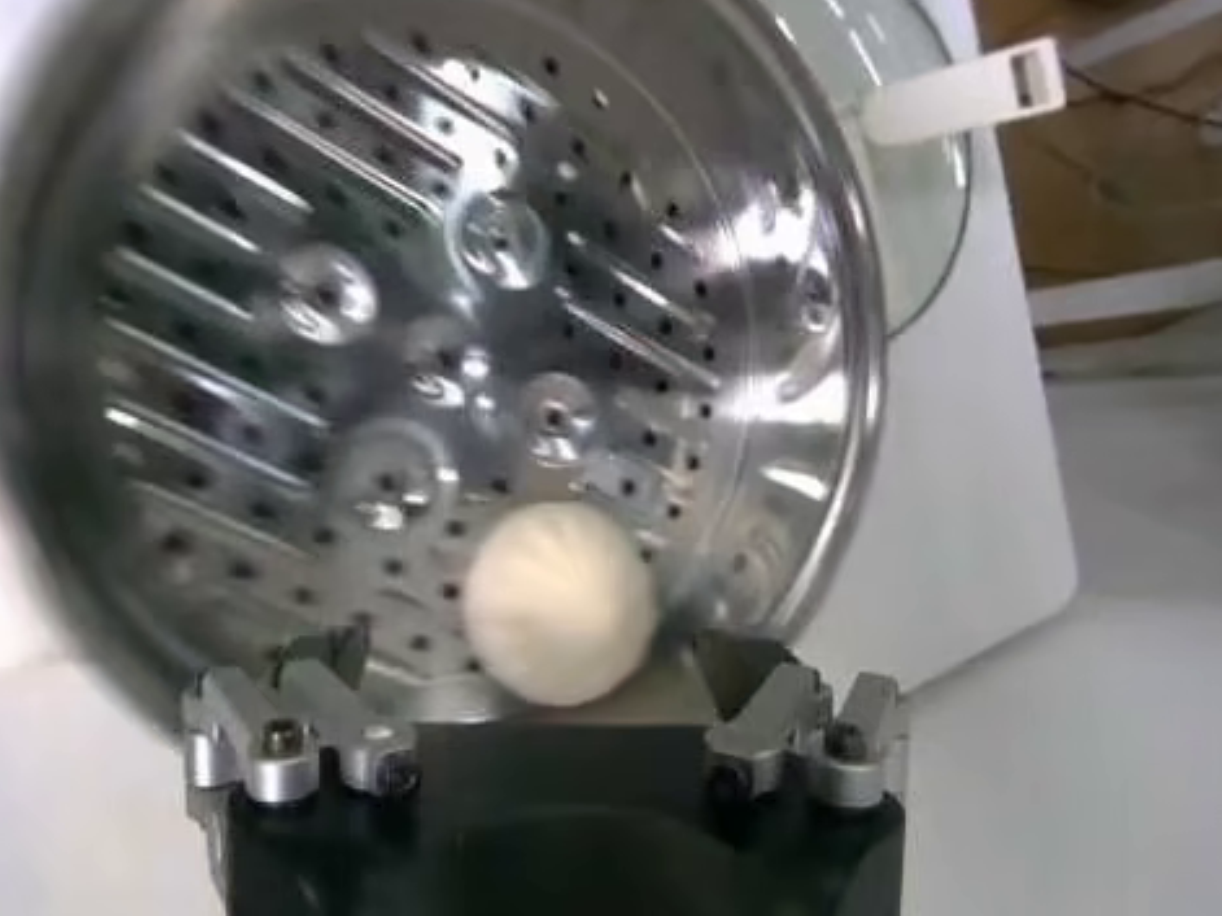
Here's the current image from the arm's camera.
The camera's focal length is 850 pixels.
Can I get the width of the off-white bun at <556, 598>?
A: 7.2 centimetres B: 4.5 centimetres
A

